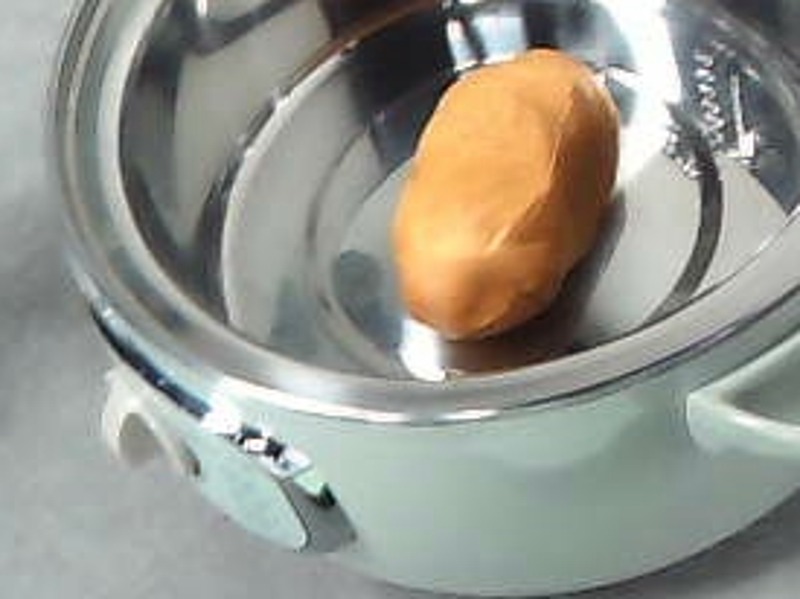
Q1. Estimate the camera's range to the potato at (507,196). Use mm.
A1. 366 millimeters from the camera.

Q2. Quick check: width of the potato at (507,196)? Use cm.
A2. Maybe 6 centimeters.

